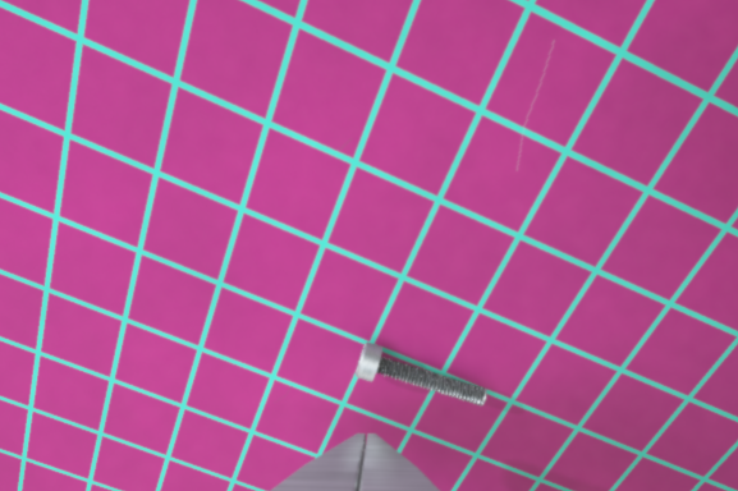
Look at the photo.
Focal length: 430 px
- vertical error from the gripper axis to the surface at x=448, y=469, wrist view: down: 0.05 m
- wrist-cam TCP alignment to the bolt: right: 0.02 m, up: 0.01 m
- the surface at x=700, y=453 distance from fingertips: 0.16 m
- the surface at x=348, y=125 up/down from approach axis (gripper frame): up: 0.11 m
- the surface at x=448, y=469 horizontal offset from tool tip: right: 0.04 m
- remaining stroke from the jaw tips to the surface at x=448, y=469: 0.03 m
